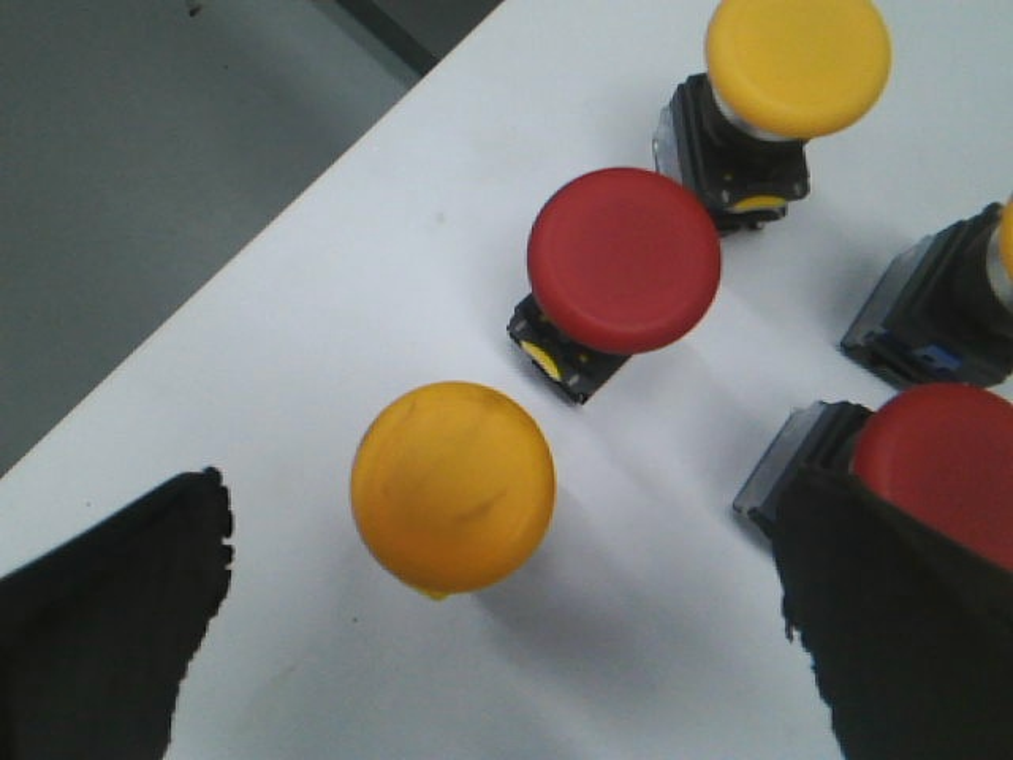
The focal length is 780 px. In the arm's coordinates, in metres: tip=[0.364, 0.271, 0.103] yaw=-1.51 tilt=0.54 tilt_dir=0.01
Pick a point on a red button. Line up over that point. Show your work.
Red button: at (624, 249)
Going straight down, the gripper lands at: (497, 555)
Gap right in the image ≈ 0.024 m
Gap up in the image ≈ 0.059 m
Image right, in the arm's axes = (cos(yaw), sin(yaw)) = (cos(-1.51), sin(-1.51)) = (0.061, -0.998)
Image up, in the arm's axes = (-sin(yaw), cos(yaw)) = (0.998, 0.061)
Move = gap right * image right + gap up * image up = 0.024 * (0.061, -0.998) + 0.059 * (0.998, 0.061) = (0.060, -0.020) m
New position = tip + move = (0.364, 0.271) + (0.060, -0.020) = (0.424, 0.251) m
Length of the move = sqrt(0.060^2 + (-0.020)^2) = 0.063 m
Lined up to begin with (within 0.02 m)? 0.063 >= 0.02, so no
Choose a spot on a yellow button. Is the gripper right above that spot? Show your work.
Yellow button: at (800, 67)
Going straight down, the gripper lands at: (497, 555)
Gap right in the image ≈ 0.059 m
Gap up in the image ≈ 0.098 m
Image right, in the arm's axes = (cos(yaw), sin(yaw)) = (cos(-1.51), sin(-1.51)) = (0.061, -0.998)
Image up, in the arm's axes = (-sin(yaw), cos(yaw)) = (0.998, 0.061)
Move = gap right * image right + gap up * image up = 0.059 * (0.061, -0.998) + 0.098 * (0.998, 0.061) = (0.101, -0.053) m
New position = tip + move = (0.364, 0.271) + (0.101, -0.053) = (0.465, 0.218) m
Length of the move = sqrt(0.101^2 + (-0.053)^2) = 0.114 m
Lined up (within 0.02 m)? 0.114 >= 0.02, so no
